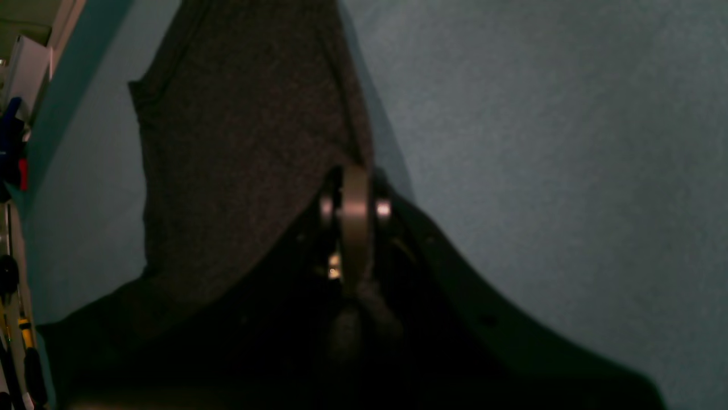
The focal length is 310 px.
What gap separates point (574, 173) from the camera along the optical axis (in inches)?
3.28

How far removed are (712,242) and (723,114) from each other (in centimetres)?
2.9

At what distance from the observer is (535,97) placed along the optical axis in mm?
88

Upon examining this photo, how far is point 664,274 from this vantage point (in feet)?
0.240

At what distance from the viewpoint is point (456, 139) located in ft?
0.329

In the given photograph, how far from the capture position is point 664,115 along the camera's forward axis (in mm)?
73

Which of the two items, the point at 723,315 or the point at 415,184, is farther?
the point at 415,184

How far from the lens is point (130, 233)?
0.267m

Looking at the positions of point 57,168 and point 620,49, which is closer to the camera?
point 620,49

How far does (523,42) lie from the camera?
0.089m

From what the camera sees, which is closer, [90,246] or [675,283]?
[675,283]

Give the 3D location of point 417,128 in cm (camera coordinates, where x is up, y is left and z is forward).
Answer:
(2.6, -1.8, 10.8)

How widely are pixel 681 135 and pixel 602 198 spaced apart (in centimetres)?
2.1

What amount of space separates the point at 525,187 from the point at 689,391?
6.0cm

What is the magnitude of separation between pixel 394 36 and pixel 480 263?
8.4cm

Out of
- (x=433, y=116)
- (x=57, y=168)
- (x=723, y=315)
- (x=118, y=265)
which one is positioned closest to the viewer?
(x=723, y=315)

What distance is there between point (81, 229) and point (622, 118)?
461 mm

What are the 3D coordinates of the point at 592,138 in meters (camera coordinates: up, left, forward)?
(0.017, -0.059, 0.081)

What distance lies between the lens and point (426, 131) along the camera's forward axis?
106 millimetres

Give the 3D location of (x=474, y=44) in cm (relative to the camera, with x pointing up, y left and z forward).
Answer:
(5.0, -3.4, 9.7)

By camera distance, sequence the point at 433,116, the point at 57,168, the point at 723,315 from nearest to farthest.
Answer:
the point at 723,315, the point at 433,116, the point at 57,168

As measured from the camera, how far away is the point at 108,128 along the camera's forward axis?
0.293 meters
